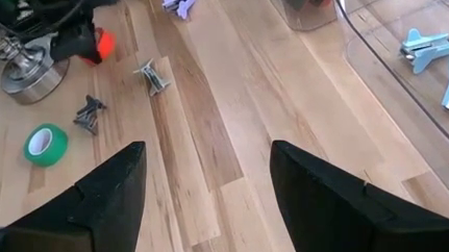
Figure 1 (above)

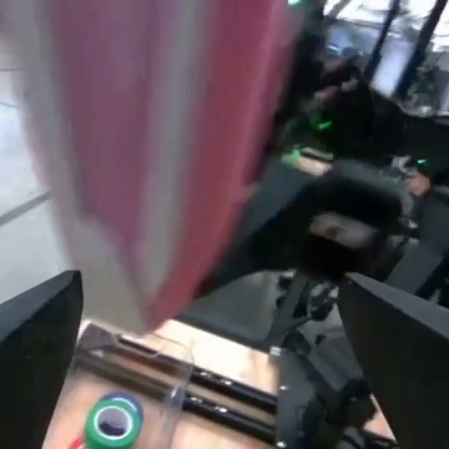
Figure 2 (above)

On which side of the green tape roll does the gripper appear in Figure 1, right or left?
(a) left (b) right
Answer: (b) right
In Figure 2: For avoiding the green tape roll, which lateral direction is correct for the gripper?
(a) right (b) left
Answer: (a) right
